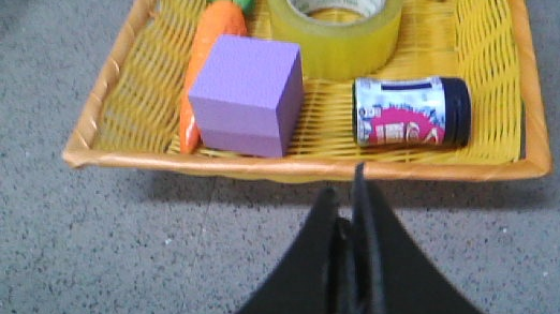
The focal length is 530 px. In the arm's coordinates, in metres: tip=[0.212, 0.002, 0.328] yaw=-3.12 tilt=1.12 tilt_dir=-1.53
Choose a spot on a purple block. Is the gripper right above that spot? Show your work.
Purple block: pixel (247, 91)
Going straight down, the gripper lands: below the picture
Offset right in the picture ≈ -0.072 m
Offset up in the picture ≈ 0.174 m
Picture right, in the arm's axes = (cos(yaw), sin(yaw)) = (cos(-3.12), sin(-3.12)) = (-1.000, -0.022)
Picture up, in the arm's axes = (-sin(yaw), cos(yaw)) = (0.022, -1.000)
Move = offset right × picture right + offset up × picture up = -0.072 × (-1.000, -0.022) + 0.174 × (0.022, -1.000) = (0.076, -0.172) m
New position = tip + move = (0.212, 0.002) + (0.076, -0.172) = (0.288, -0.170) m
Distance to move = √(0.076² + (-0.172)²) = 0.188 m
Lined up (within 0.02 m)? 0.188 ≥ 0.02, so no
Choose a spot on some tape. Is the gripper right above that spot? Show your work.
Tape: pixel (337, 50)
Going straight down, the gripper lands: below the picture
Offset right in the picture ≈ -0.015 m
Offset up in the picture ≈ 0.235 m
Picture right, in the arm's axes = (cos(yaw), sin(yaw)) = (cos(-3.12), sin(-3.12)) = (-1.000, -0.022)
Picture up, in the arm's axes = (-sin(yaw), cos(yaw)) = (0.022, -1.000)
Move = offset right × picture right + offset up × picture up = -0.015 × (-1.000, -0.022) + 0.235 × (0.022, -1.000) = (0.020, -0.235) m
New position = tip + move = (0.212, 0.002) + (0.020, -0.235) = (0.232, -0.233) m
Distance to move = √(0.020² + (-0.235)²) = 0.236 m
Lined up (within 0.02 m)? 0.236 ≥ 0.02, so no
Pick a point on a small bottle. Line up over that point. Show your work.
Small bottle: pixel (425, 110)
Going straight down, the gripper lands: below the picture
Offset right in the picture ≈ 0.044 m
Offset up in the picture ≈ 0.171 m
Picture right, in the arm's axes = (cos(yaw), sin(yaw)) = (cos(-3.12), sin(-3.12)) = (-1.000, -0.022)
Picture up, in the arm's axes = (-sin(yaw), cos(yaw)) = (0.022, -1.000)
Move = offset right × picture right + offset up × picture up = 0.044 × (-1.000, -0.022) + 0.171 × (0.022, -1.000) = (-0.040, -0.172) m
New position = tip + move = (0.212, 0.002) + (-0.040, -0.172) = (0.172, -0.170) m
Distance to move = √((-0.040)² + (-0.172)²) = 0.177 m
Lined up before the move (within 0.02 m)? 0.177 ≥ 0.02, so no
